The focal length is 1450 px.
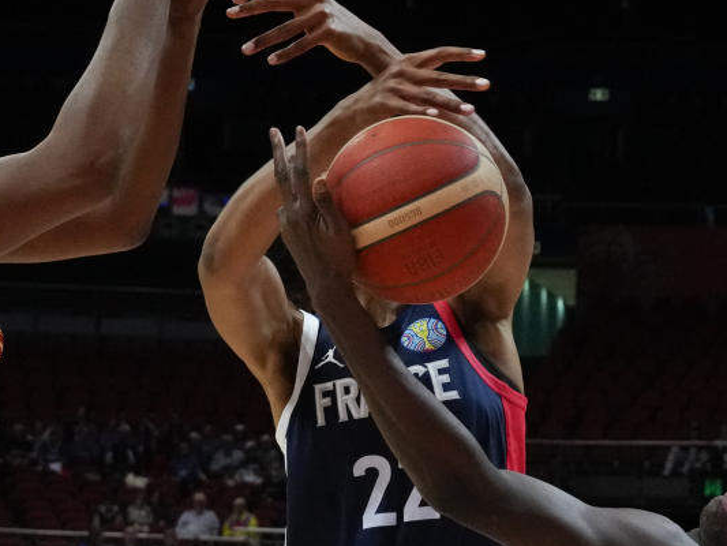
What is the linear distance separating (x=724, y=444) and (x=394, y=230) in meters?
13.2

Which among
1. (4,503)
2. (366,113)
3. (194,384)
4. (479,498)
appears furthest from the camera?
(194,384)

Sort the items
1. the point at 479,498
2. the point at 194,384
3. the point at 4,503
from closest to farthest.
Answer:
the point at 479,498 < the point at 4,503 < the point at 194,384

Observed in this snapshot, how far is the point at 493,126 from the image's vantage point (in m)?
21.9

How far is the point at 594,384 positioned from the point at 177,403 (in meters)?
5.81

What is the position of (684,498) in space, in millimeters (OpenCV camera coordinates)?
(3481, 2455, 15878)

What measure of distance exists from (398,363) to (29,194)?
68 cm

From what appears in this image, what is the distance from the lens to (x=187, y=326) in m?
22.4

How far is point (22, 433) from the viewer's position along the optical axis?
1865cm

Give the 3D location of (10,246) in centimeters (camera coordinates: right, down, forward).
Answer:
(-57, -4, 231)

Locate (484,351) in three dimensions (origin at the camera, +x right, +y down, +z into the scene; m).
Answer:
(0.28, 0.18, 3.39)

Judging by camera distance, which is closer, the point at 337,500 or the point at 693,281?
the point at 337,500

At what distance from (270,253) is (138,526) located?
1248cm

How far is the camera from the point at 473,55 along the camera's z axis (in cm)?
296

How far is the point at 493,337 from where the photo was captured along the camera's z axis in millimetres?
3436

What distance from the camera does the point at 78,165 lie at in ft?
7.36

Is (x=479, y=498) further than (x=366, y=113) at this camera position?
No

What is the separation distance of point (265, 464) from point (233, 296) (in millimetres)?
14847

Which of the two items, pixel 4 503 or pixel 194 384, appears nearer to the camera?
pixel 4 503

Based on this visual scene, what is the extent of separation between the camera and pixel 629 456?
55.9ft

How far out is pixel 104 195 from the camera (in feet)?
7.47

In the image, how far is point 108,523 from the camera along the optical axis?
54.1 ft

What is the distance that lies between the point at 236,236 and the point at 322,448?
0.54m
